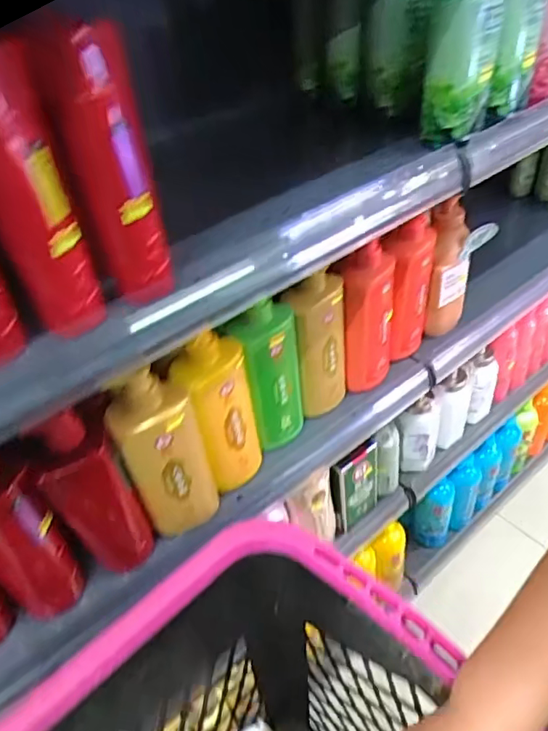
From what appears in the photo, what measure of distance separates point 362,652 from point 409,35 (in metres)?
0.703

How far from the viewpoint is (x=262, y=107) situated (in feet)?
2.619

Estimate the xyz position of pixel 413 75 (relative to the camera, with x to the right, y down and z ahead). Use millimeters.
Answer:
(185, -385, 703)

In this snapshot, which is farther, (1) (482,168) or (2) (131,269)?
(1) (482,168)

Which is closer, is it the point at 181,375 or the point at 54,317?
the point at 54,317

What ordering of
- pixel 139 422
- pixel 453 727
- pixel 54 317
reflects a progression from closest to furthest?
pixel 453 727 → pixel 54 317 → pixel 139 422

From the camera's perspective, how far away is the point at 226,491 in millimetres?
686

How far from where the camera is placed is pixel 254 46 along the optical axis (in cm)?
64.7

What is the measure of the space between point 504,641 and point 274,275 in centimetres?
35.0

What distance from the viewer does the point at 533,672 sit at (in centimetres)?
35.5

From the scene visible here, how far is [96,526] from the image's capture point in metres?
0.577

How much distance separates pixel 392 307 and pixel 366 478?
33.3cm

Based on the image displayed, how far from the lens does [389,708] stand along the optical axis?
0.551 metres

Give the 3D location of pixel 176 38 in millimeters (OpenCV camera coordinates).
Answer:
(-134, -446, 724)

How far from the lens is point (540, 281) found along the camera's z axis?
3.293 ft

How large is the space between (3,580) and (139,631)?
0.177 metres

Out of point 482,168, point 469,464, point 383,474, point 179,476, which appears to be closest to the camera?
point 179,476

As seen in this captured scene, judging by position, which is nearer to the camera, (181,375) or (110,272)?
(110,272)

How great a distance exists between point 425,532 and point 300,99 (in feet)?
3.142

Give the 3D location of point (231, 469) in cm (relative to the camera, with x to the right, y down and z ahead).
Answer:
(-5.4, 13.2, 67.5)

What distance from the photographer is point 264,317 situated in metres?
0.623

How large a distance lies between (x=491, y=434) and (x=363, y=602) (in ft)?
2.798

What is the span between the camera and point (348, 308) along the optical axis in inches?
28.45
